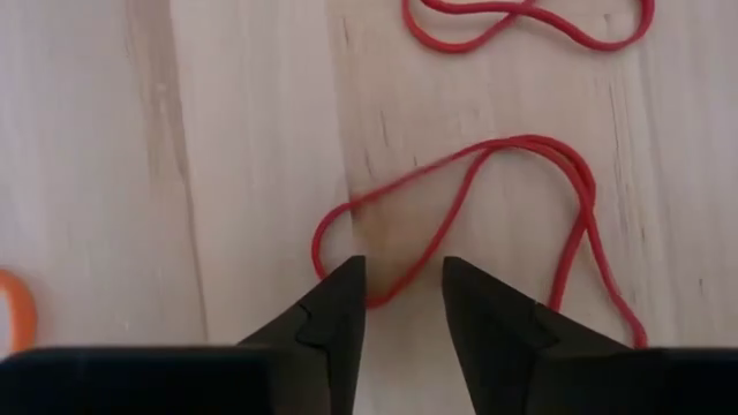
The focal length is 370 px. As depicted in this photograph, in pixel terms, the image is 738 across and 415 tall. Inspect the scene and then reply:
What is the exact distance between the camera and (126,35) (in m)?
0.104

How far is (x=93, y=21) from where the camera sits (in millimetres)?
104

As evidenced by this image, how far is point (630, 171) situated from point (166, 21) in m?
0.138

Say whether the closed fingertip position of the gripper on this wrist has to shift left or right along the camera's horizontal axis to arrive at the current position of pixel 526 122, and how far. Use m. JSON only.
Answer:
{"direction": "right", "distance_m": 0.033}

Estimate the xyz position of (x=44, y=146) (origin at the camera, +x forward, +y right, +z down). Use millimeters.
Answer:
(104, -92, -18)

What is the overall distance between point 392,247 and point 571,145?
0.190 feet

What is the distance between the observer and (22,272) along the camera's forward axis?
10.4 centimetres

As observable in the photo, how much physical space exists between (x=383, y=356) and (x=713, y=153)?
11.0 centimetres

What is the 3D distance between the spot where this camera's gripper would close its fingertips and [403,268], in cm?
0.6

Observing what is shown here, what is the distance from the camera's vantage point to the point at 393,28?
0.343 feet

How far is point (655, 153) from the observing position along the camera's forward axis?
10.5cm

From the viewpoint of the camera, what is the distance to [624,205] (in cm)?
10.5

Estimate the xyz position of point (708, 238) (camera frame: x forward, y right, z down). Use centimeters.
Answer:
(10.5, 9.6, 0.8)

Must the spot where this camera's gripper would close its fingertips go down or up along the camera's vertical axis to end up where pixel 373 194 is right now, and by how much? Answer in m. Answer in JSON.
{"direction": "up", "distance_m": 0.024}

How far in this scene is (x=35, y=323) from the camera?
104 mm

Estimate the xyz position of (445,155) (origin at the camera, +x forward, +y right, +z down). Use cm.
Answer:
(10.4, 2.1, -1.6)

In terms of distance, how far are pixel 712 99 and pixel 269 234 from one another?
0.430 feet

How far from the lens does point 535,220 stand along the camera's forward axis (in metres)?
0.105

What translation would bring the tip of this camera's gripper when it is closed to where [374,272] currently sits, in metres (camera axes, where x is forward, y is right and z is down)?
(-0.005, -0.010, -0.002)

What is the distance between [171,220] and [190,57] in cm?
4.6

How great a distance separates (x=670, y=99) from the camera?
0.105m

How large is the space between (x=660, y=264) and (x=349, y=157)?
0.093 metres
